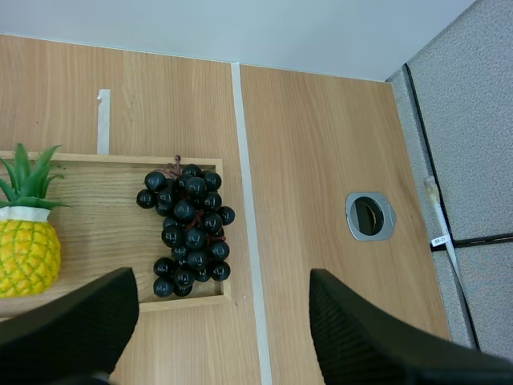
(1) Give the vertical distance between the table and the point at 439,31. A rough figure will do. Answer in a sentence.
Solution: The point at 439,31 is 113 mm above the table.
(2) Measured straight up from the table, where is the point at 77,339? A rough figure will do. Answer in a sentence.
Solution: Measured up from the table, the point at 77,339 is at 262 mm.
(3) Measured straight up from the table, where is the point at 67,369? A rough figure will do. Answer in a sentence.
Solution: Relative to the table, the height of the point at 67,369 is 265 mm.
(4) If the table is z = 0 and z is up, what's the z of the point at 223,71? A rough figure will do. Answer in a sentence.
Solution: Measured up from the table, the point at 223,71 is at 0 mm.
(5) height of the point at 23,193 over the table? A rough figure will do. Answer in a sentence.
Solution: Relative to the table, the height of the point at 23,193 is 60 mm.
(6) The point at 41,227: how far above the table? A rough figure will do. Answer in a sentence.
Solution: The point at 41,227 is 54 mm above the table.
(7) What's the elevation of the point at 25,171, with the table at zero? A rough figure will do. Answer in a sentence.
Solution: Measured up from the table, the point at 25,171 is at 60 mm.
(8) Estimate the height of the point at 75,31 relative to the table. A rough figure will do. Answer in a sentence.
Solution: The point at 75,31 is 19 mm above the table.
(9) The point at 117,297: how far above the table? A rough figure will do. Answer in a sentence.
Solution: Relative to the table, the height of the point at 117,297 is 243 mm.
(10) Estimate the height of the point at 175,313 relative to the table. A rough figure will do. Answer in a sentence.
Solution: The point at 175,313 is 0 mm above the table.
